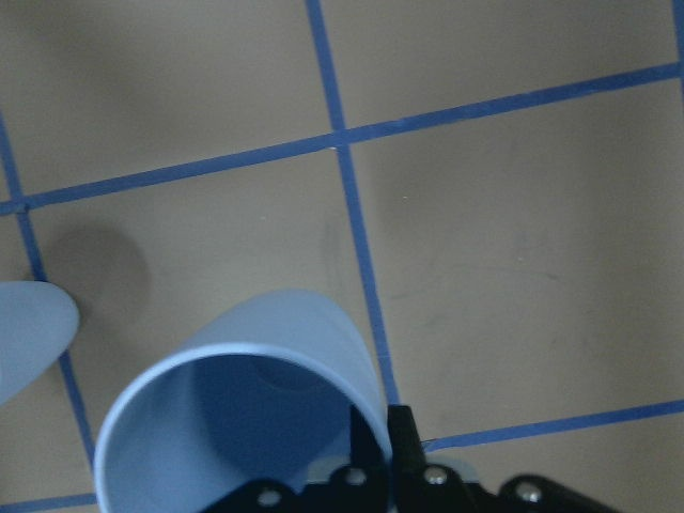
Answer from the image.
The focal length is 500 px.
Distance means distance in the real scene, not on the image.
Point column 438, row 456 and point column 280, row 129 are 27.1 cm apart.
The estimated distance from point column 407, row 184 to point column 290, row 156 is 8.5 cm.
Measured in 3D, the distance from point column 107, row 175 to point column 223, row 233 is 9.3 cm.
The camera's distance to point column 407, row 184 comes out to 34.9 cm.
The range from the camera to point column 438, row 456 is 38.1 cm.
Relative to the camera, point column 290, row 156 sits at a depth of 35.0 cm.
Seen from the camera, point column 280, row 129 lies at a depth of 34.7 cm.
